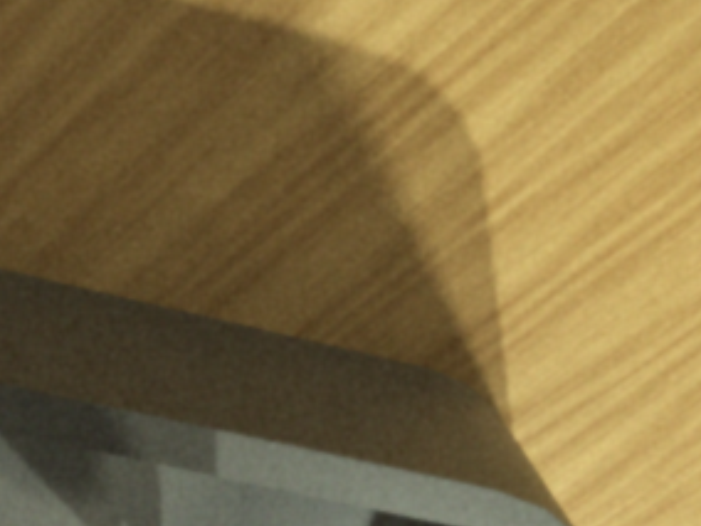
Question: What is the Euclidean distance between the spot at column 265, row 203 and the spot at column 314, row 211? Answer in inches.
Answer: 0.2

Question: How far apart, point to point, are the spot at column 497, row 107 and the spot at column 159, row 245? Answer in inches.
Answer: 1.4

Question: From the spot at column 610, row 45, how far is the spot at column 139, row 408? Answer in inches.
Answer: 2.3

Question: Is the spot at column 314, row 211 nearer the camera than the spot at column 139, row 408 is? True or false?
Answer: False

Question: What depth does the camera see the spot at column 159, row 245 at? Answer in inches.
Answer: 3.3

